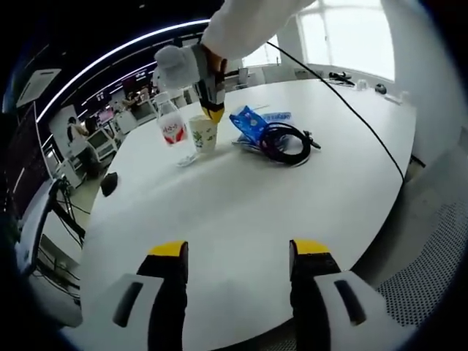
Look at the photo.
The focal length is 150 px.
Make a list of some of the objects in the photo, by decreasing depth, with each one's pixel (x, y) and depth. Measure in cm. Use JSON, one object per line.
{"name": "blue snack bag", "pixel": [249, 123], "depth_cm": 35.4}
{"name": "blue snack bag", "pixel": [242, 141], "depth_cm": 34.2}
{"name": "black computer mouse", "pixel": [108, 183], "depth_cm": 33.4}
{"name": "coiled black cable", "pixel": [272, 134], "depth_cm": 31.4}
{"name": "clear plastic bottle", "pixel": [173, 128], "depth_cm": 29.1}

